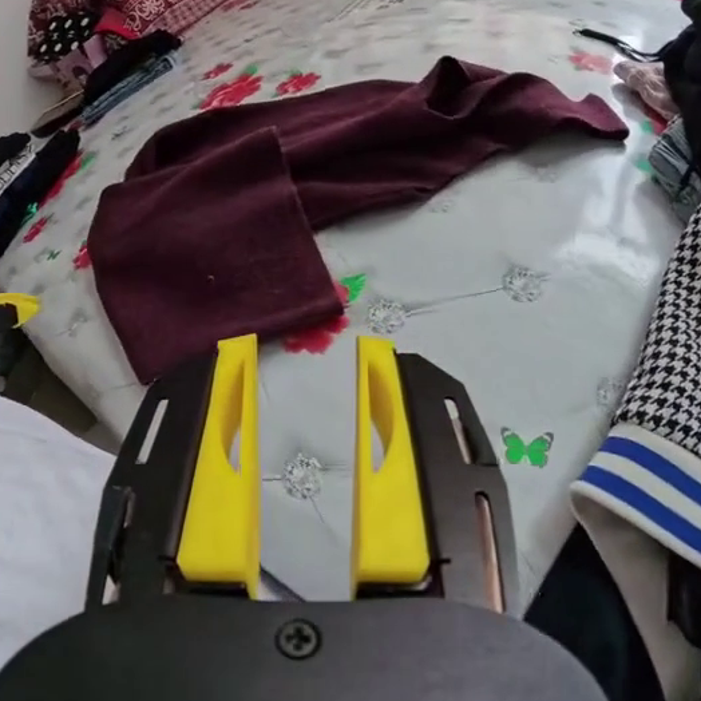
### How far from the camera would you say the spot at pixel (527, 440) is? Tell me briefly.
Roughly 9.7 in from the viewpoint.

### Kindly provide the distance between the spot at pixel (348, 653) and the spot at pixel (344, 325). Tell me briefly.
About 11.1 in, straight-line.

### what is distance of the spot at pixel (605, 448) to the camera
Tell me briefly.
Maybe 7.8 in.

